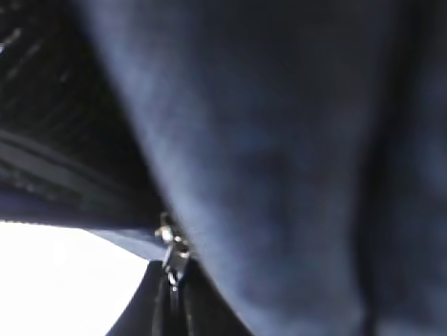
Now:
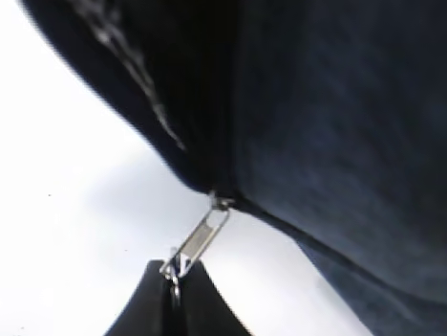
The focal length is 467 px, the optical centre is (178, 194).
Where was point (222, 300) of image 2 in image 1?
on the gripper
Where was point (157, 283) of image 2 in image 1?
on the gripper
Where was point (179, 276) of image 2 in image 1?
on the gripper
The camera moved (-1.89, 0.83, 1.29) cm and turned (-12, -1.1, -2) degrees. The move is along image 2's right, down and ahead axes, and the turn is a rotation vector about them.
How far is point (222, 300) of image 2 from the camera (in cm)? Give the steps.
Match in image 1: it moves with the camera, so can't triangulate
Estimated depth ≈ 9.7 cm
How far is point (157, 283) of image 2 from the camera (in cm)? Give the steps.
Match in image 1: it moves with the camera, so can't triangulate
Estimated depth ≈ 10.3 cm
